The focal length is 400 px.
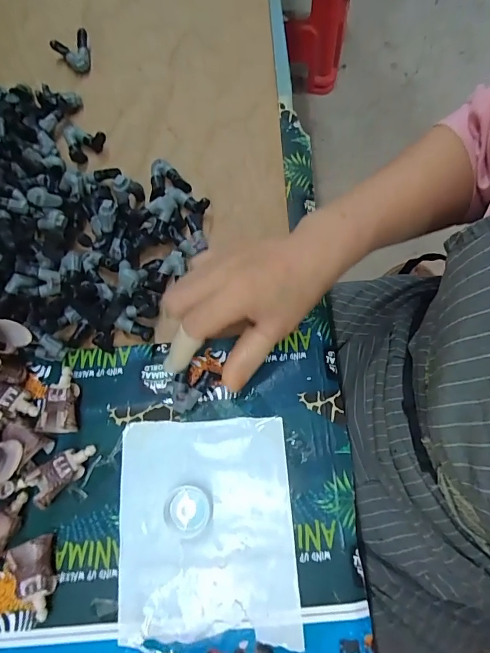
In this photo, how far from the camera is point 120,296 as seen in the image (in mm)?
321

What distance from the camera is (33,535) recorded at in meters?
0.284

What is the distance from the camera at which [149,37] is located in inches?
16.86

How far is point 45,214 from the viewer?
0.339 metres

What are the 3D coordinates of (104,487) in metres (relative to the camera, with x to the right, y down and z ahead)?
(-0.103, 0.118, 0.293)

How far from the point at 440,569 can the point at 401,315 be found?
224mm

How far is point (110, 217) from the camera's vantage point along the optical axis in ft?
1.079

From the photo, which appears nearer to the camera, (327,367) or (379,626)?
(327,367)

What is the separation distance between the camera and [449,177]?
0.309 m

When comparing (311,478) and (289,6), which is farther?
(289,6)

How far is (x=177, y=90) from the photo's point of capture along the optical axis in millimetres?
408

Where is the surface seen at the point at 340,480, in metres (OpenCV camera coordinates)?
(0.068, 0.110, 0.284)

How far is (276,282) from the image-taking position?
0.894ft

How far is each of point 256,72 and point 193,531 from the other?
42.3cm

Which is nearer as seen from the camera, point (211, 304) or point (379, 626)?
point (211, 304)

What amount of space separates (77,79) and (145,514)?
427 millimetres

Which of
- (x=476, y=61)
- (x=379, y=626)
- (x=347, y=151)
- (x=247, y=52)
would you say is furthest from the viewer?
(x=476, y=61)

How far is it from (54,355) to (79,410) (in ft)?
0.155

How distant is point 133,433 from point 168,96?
33.0cm

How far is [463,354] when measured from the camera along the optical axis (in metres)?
0.223

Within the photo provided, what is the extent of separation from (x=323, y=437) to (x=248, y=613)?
0.412 feet

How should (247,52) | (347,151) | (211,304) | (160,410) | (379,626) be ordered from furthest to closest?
(347,151) → (247,52) → (379,626) → (160,410) → (211,304)

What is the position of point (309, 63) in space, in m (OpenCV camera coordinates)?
(0.206, -0.838, 1.275)
